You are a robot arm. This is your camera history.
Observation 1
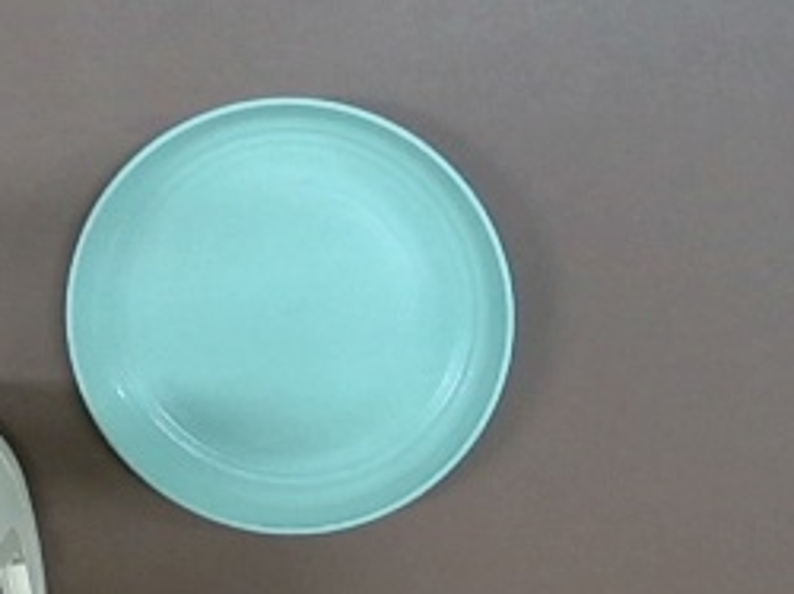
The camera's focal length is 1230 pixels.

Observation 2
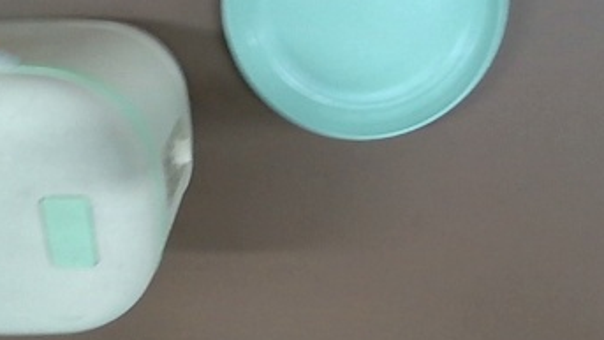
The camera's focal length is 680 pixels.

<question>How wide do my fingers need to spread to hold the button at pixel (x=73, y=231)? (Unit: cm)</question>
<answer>2.8 cm</answer>
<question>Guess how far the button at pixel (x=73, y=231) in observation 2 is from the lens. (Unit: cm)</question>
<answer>36.8 cm</answer>
